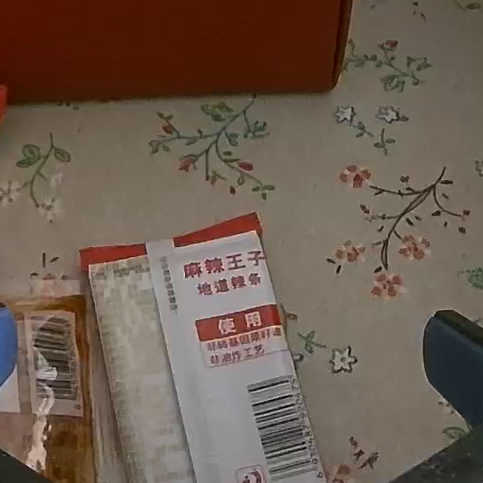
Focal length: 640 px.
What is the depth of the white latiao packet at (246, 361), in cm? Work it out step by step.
Actual size ≈ 3.7 cm
Edge pixels: (173, 378), (290, 351)
Size in the image = √((290 − 173)² + (378 − 351)²) = 120 px
Depth = focal length × actual size / size in the image = 640 × 3.7 / 120 = 19.7 cm
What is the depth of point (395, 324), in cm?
20.4
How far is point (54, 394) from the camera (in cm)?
18.8
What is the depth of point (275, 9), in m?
0.223
